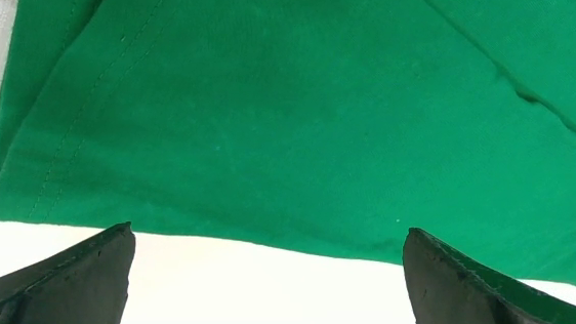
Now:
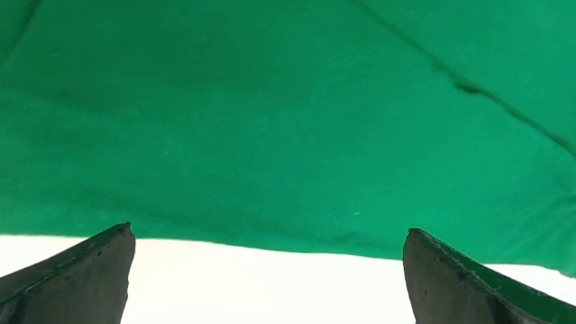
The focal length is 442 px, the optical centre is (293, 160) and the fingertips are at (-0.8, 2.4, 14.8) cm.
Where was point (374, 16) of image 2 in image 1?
[443, 16]
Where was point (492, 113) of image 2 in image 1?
[548, 124]
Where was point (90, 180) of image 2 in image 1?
[141, 173]
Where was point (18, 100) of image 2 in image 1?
[78, 86]
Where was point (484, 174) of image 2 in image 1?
[530, 187]
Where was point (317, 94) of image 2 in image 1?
[375, 94]
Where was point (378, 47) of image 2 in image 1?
[443, 49]
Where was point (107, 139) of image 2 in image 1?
[161, 131]
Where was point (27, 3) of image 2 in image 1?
out of view
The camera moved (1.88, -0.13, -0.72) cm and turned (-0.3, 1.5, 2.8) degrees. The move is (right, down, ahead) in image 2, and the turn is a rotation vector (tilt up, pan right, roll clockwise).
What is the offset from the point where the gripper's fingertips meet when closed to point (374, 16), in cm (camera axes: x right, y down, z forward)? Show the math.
Same point in image 1: (443, 16)
Lens distortion: small
Without the rotation = (443, 16) rotated by (0.3, -1.5, -2.8) degrees = (423, 8)
Disparity in x = 423 - 374 = 49 px
Pixels from centre = 423 - 293 = 130 px
Depth = (focal length × move right - pixels from centre × move ahead) / disparity = (442 × 1.88 - 130 × (-0.72)) / 49 = (830.96 - (-93.6)) / 49 = 924.56 / 49 = 18.9 cm
Right of the camera = (x - centre x) × depth / focal length = (374 - 293) × 18.9 / 442 = 3.5 cm
Down from the camera = (y - centre y) × depth / focal length = (16 - 160) × 18.9 / 442 = -6.2 cm
Offset = (right, down, depth) - fingertips = (3.5, -6.2, 18.9) - (-0.8, 2.4, 14.8) = (4.3, -8.6, 4.1) cm
Is that point where the fingertips would close? no
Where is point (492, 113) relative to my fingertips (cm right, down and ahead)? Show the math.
Same point in image 1: (548, 124)
Lens distortion: small
Without the rotation = (548, 124) rotated by (0.3, -1.5, -2.8) degrees = (531, 110)
Disparity in x = 531 - 492 = 39 px
Pixels from centre = 531 - 293 = 238 px
Depth = (focal length × move right - pixels from centre × move ahead) / disparity = (442 × 1.88 - 238 × (-0.72)) / 39 = (830.96 - (-171.36)) / 39 = 1002.32 / 39 = 25.7 cm
Right of the camera = (x - centre x) × depth / focal length = (492 - 293) × 25.7 / 442 = 11.6 cm
Down from the camera = (y - centre y) × depth / focal length = (113 - 160) × 25.7 / 442 = -2.7 cm
Offset = (right, down, depth) - fingertips = (11.6, -2.7, 25.7) - (-0.8, 2.4, 14.8) = (12.4, -5.1, 10.9) cm
Is that point where the fingertips would close? no
